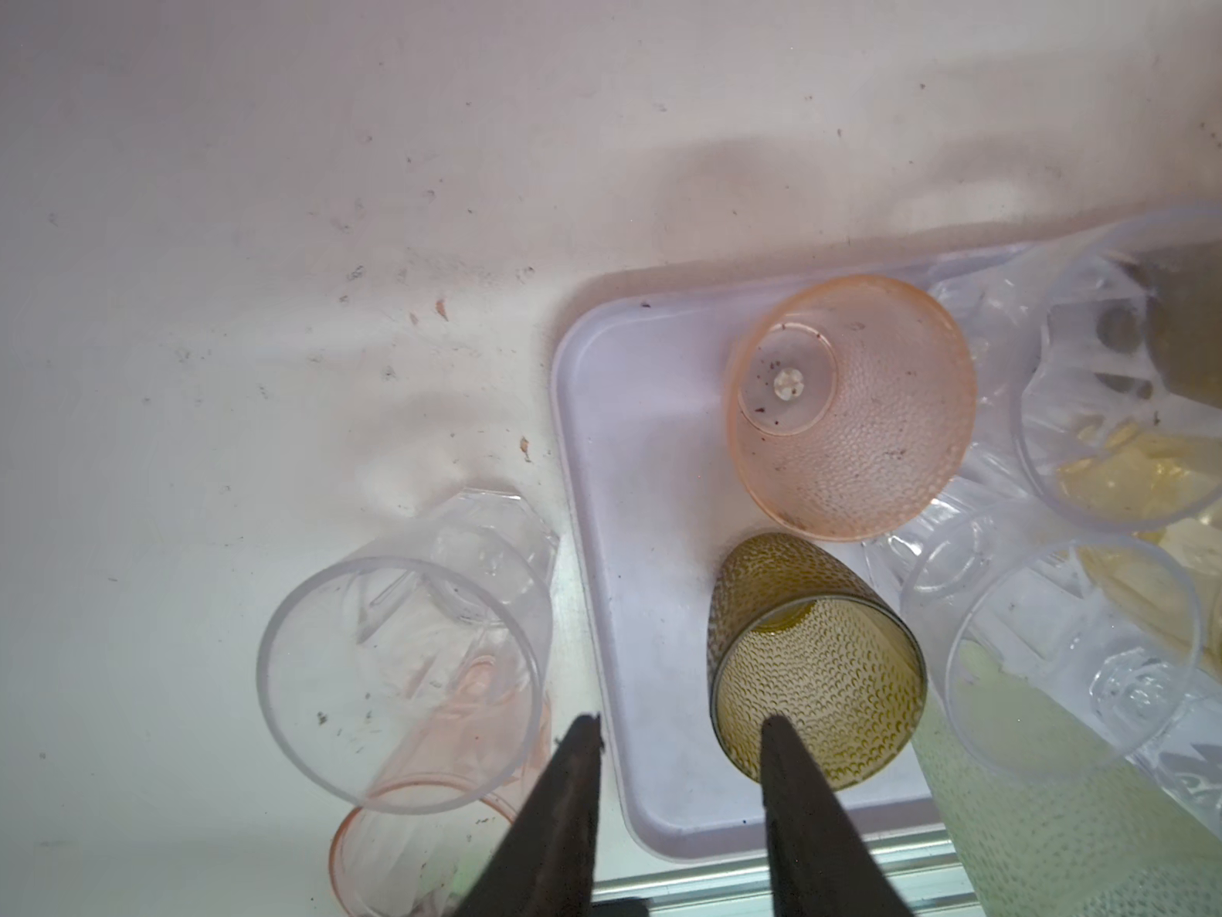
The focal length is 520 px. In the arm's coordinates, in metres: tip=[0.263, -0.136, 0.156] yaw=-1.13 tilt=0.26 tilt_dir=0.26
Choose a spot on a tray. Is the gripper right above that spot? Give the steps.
Tray: at (663, 507)
Where the gripper would land: (658, 505)
Error right in the picture ≈ 0.002 m
Error up in the picture ≈ -0.001 m
Picture right, in the arm's axes = (cos(yaw), sin(yaw)) = (cos(-1.13), sin(-1.13)) = (0.427, -0.904)
Picture up, in the arm's axes = (-sin(yaw), cos(yaw)) = (0.904, 0.427)
Move = error right × picture right + error up × picture up = 0.002 × (0.427, -0.904) + (-0.001) × (0.904, 0.427) = (0.000, -0.002) m
Target = tip + move = (0.263, -0.136) + (0.000, -0.002) = (0.263, -0.138) m
Length of the move = √(0.000² + (-0.002)²) = 0.002 m
Lined up (within 0.02 m)? 0.002 < 0.02, so yes
